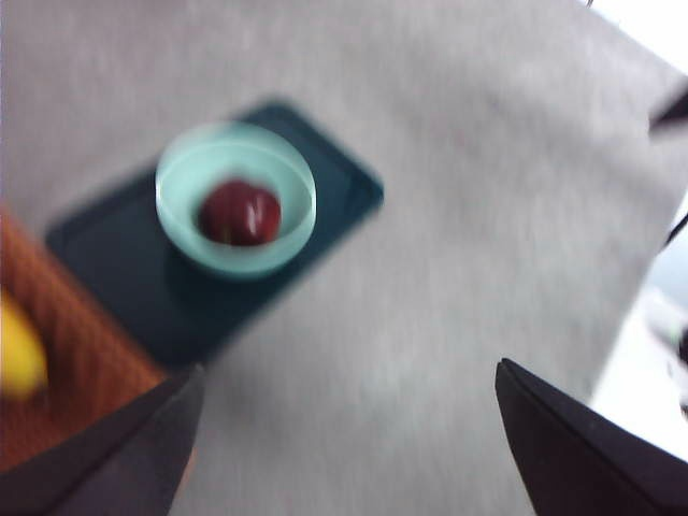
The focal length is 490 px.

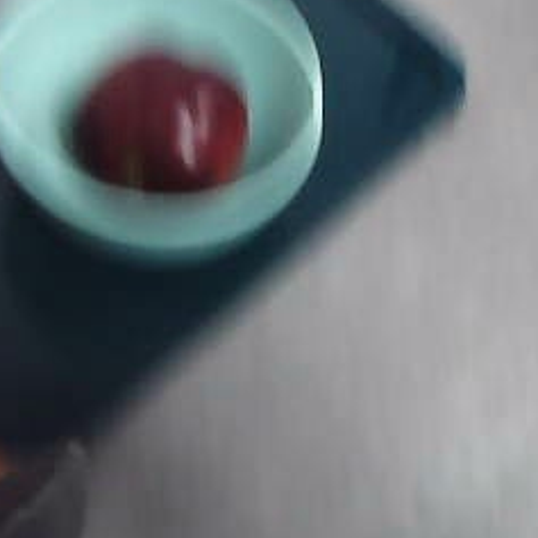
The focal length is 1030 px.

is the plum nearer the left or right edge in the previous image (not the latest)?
Left.
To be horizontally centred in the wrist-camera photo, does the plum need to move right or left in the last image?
Right.
